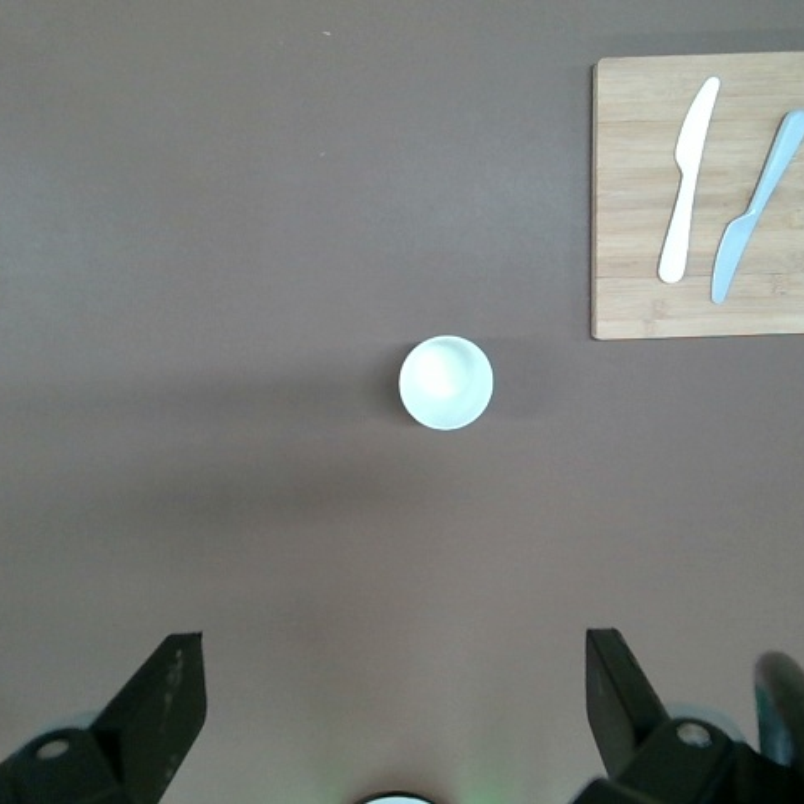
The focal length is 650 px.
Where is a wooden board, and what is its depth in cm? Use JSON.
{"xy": [769, 309], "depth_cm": 58.5}
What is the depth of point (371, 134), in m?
0.560
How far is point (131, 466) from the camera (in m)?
0.610
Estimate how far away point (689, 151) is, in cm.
55.7
